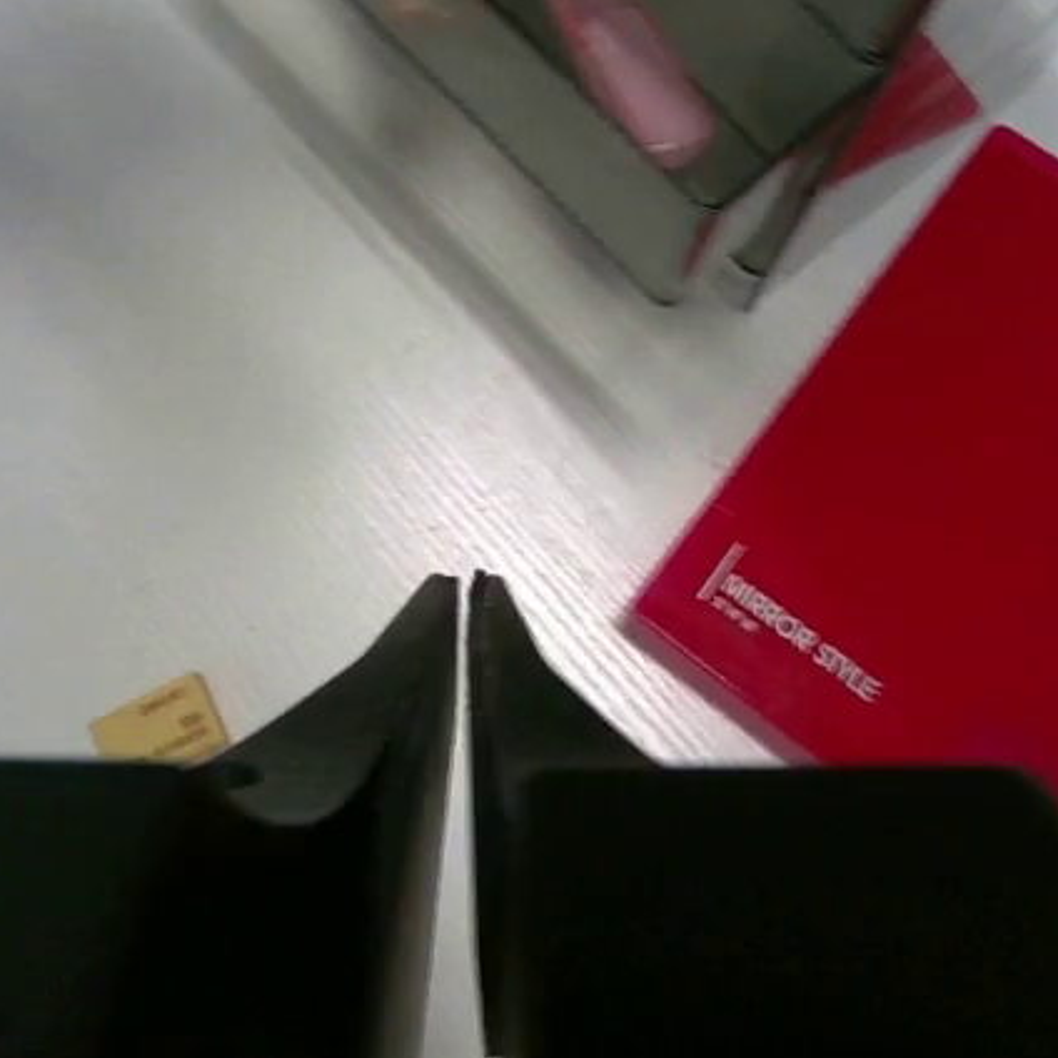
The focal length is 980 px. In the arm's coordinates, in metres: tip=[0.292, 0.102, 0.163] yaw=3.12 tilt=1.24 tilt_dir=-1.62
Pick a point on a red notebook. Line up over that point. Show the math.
Red notebook: at (1006, 540)
Spot straight below the gripper: (454, 720)
Error right in the picture ≈ 0.173 m
Error up in the picture ≈ 0.056 m
Picture right, in the arm's axes = (cos(yaw), sin(yaw)) = (cos(3.12), sin(3.12)) = (-1.000, 0.022)
Picture up, in the arm's axes = (-sin(yaw), cos(yaw)) = (-0.022, -1.000)
Move = error right × picture right + error up × picture up = 0.173 × (-1.000, 0.022) + 0.056 × (-0.022, -1.000) = (-0.174, -0.052) m
New position = tip + move = (0.292, 0.102) + (-0.174, -0.052) = (0.118, 0.050) m
Length of the move = √((-0.174)² + (-0.052)²) = 0.182 m
Lined up already (within 0.02 m)? 0.182 ≥ 0.02, so no
